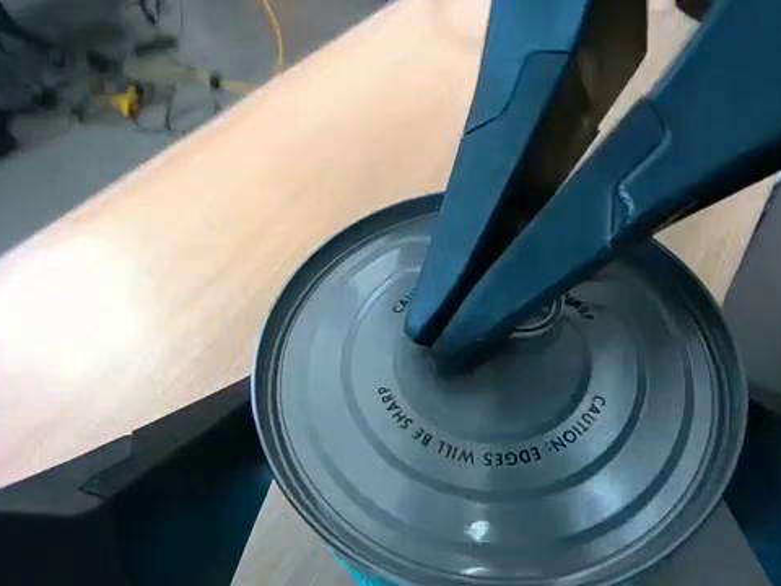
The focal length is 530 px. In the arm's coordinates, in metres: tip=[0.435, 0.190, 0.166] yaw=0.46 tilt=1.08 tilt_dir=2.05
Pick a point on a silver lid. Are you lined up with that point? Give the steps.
Silver lid: pixel (503, 427)
Where the gripper would land if it went straight down: (491, 390)
Gap right in the image ≈ 0.001 m
Gap up in the image ≈ -0.018 m
Image right, in the arm's axes = (cos(yaw), sin(yaw)) = (cos(0.46), sin(0.46)) = (0.896, 0.444)
Image up, in the arm's axes = (-sin(yaw), cos(yaw)) = (-0.444, 0.896)
Move = gap right · image right + gap up · image up = 0.001 · (0.896, 0.444) + (-0.018) · (-0.444, 0.896) = (0.009, -0.016) m
Goal = tip + move = (0.435, 0.190) + (0.009, -0.016) = (0.444, 0.174) m
Length of the move = √(0.009² + (-0.016)²) = 0.018 m
Lined up (within 0.02 m)? 0.018 < 0.02, so yes
